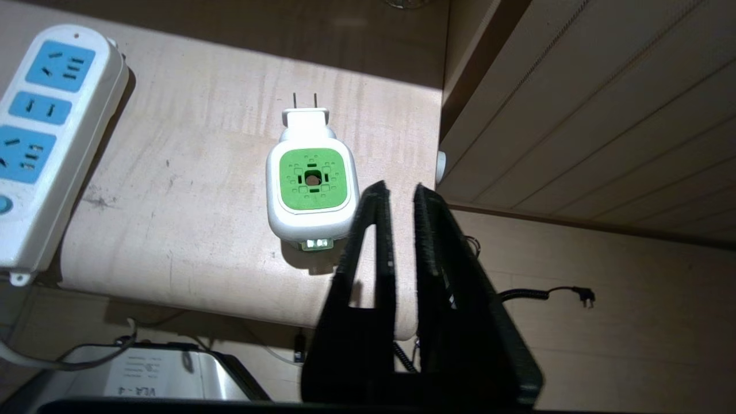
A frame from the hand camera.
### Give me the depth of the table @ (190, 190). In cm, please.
Around 26.9 centimeters

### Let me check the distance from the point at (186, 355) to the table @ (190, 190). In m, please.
Around 0.467 meters

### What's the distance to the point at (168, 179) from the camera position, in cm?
Around 27.0 centimeters

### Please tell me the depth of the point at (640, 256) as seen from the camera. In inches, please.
Around 47.9 inches

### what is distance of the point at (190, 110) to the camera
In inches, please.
Around 11.5 inches

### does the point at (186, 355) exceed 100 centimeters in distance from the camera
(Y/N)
N

